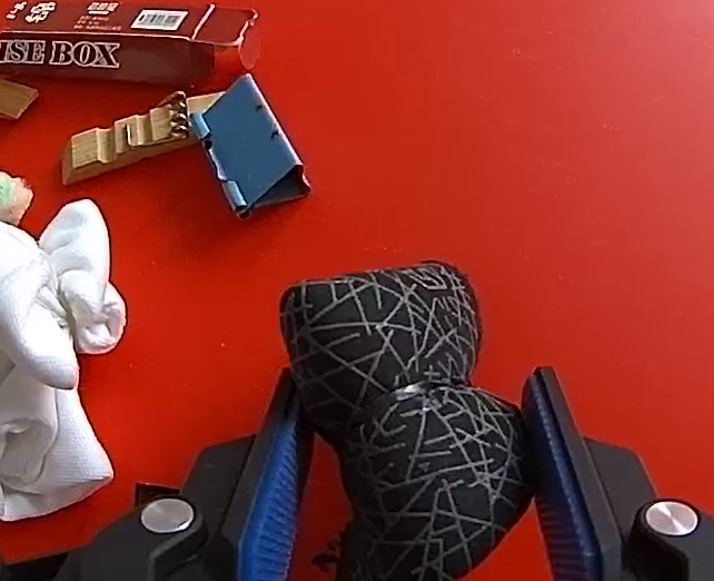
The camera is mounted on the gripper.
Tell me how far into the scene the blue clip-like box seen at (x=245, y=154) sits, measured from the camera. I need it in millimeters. Approximately 159 mm.
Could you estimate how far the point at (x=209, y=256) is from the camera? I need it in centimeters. The depth is 16.4 cm.
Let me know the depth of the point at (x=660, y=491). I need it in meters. About 0.129 m.
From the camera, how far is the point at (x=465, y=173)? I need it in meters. The depth is 0.164 m.
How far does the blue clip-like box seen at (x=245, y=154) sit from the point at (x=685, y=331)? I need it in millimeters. Roughly 110 mm in a straight line.
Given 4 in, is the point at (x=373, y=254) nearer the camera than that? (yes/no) no
